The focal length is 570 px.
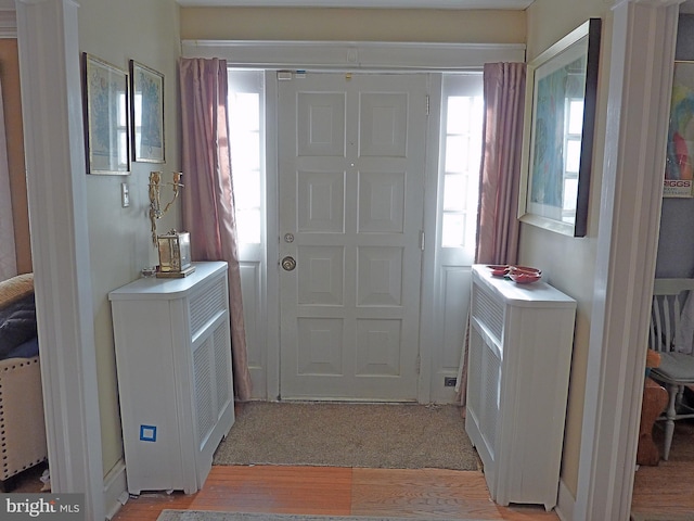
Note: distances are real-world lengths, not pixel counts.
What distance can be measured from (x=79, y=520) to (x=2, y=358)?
78 centimetres

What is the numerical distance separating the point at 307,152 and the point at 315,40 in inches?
24.4

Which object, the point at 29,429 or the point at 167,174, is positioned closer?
the point at 29,429

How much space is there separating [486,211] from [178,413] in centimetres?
193

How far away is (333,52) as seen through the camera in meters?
3.21

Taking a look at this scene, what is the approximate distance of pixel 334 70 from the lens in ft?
10.7

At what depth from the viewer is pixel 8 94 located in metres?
3.27

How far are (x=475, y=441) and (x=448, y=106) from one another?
6.11 feet

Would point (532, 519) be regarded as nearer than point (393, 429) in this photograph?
Yes

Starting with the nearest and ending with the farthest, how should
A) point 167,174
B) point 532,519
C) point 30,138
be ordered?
point 30,138 → point 532,519 → point 167,174

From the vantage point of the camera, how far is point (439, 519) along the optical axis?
2.42 m

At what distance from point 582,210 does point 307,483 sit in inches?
68.4

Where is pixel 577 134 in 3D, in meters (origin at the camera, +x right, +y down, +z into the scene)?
(0.95, -0.52, 2.34)

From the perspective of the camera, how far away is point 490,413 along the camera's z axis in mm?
2705

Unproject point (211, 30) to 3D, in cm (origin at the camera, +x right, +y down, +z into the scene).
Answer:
(-76, -129, 321)

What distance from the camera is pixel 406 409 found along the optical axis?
349cm

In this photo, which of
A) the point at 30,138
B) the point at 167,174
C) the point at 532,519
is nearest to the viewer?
the point at 30,138

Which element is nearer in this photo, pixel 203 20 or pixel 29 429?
pixel 29 429

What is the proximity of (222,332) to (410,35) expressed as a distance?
6.42 feet

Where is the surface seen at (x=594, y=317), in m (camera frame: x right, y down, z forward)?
(0.95, 0.22, 2.18)

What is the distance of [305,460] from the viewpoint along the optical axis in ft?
9.48

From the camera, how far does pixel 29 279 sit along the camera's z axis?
8.95 ft

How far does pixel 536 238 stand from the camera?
9.79 feet
